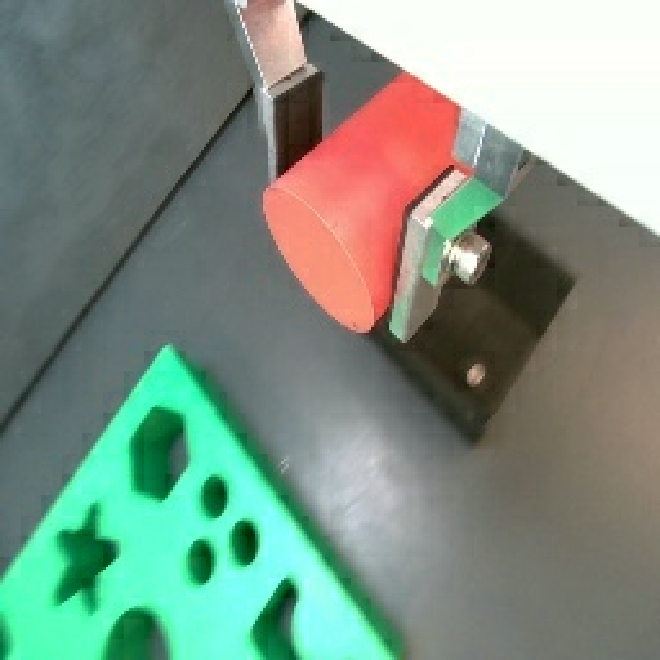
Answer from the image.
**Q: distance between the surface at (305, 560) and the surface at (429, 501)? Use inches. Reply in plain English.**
The surface at (305, 560) and the surface at (429, 501) sit about 3.7 inches from each other.

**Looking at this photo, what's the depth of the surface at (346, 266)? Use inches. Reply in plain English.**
From the lens, the surface at (346, 266) is about 5.1 inches away.

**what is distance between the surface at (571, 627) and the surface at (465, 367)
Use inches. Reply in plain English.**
The real-world distance between the surface at (571, 627) and the surface at (465, 367) is approximately 5.4 inches.

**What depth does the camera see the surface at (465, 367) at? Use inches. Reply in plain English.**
The surface at (465, 367) appears at a camera distance of 11.6 inches.

